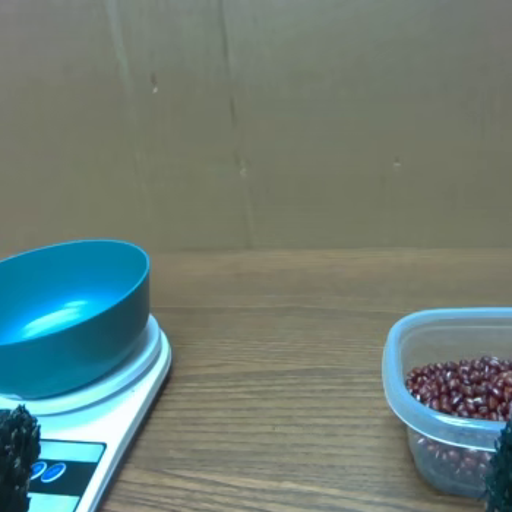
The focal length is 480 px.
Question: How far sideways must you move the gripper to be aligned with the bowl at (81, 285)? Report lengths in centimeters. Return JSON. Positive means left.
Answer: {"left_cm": 18}

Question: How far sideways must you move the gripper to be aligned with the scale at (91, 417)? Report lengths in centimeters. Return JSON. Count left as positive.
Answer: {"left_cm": 13}

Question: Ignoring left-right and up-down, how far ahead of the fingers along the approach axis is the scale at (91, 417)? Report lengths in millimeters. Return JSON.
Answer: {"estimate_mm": 193}

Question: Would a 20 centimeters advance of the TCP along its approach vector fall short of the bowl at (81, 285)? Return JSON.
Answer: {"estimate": true}

